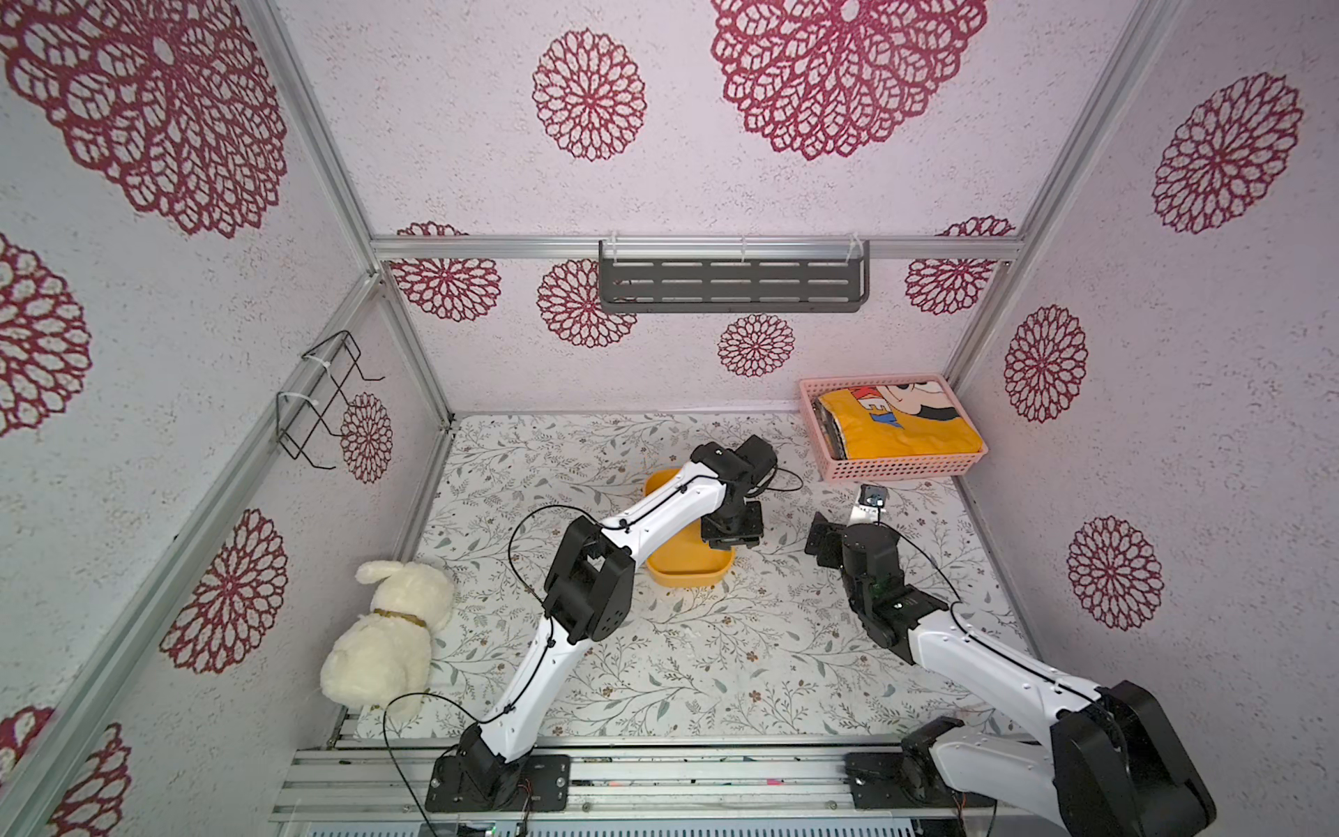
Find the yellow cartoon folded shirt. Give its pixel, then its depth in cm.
(893, 420), 112.1 cm
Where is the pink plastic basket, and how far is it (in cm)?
(832, 469), 107.0 cm
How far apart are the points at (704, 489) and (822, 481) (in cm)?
52.8
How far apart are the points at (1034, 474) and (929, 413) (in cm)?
24.6
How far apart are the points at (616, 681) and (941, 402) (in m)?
0.913
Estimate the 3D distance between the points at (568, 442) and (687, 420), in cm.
28.6
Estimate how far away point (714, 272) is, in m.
0.954
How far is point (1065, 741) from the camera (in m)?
0.428
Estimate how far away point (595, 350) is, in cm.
115.1
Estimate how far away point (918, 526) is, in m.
1.043
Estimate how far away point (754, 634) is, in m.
0.903
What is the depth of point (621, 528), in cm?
60.3
